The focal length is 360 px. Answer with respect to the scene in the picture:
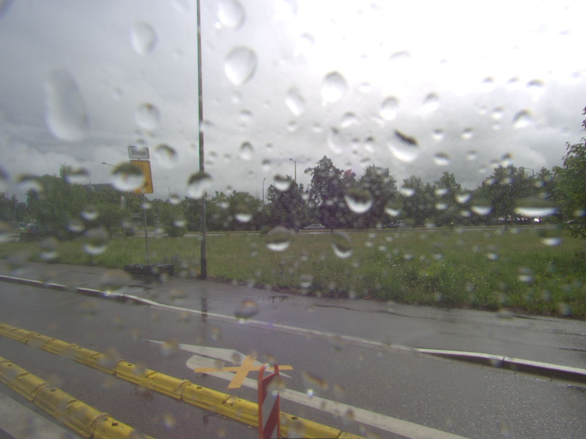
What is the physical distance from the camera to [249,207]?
72.3 meters

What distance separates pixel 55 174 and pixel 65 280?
24.2 m

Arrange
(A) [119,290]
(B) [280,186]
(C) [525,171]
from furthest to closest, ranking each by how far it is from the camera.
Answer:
(B) [280,186]
(C) [525,171]
(A) [119,290]

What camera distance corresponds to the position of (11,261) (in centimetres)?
1504

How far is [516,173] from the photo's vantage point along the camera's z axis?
54210 millimetres

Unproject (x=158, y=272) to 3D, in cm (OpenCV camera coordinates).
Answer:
(-363, 137, 984)

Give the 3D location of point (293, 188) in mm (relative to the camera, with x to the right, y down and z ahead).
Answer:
(191, -5919, 71229)

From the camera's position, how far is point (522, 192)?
177ft

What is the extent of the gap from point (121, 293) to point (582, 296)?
875 cm

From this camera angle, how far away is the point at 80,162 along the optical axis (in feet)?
31.2

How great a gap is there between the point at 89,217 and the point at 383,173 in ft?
194

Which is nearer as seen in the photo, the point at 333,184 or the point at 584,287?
the point at 584,287

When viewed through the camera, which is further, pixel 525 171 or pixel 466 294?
pixel 525 171

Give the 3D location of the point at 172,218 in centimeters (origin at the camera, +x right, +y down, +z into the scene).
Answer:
(-1217, -6, 3688)

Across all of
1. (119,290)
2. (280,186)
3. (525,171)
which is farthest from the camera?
(280,186)

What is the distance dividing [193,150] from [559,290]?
927 cm

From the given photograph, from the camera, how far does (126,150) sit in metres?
10.3

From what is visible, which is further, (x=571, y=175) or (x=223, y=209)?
(x=223, y=209)

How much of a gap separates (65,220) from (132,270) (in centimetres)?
2210

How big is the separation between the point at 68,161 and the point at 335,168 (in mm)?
31577

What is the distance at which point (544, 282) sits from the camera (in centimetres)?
735

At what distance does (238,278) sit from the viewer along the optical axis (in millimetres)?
9122

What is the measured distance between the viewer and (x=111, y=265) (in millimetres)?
12254
